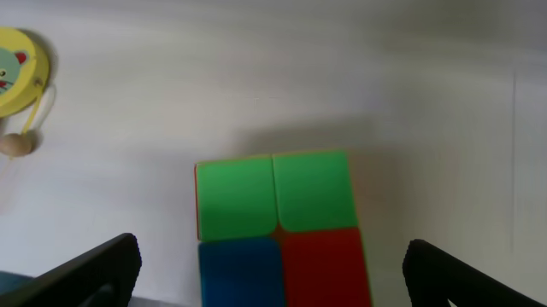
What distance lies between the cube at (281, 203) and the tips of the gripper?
Something like 1.5 cm.
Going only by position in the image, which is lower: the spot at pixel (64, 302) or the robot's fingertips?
In the image, the spot at pixel (64, 302) appears lower than the robot's fingertips.
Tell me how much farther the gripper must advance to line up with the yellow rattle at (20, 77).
Around 7.6 cm to go.
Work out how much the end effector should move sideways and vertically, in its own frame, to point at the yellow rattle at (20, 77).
The sideways and vertical offset from the gripper's axis to the yellow rattle at (20, 77) is 13.7 cm to the left and 4.1 cm up.
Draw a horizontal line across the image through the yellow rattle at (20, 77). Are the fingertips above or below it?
The fingertips appear below the yellow rattle at (20, 77) in the image.
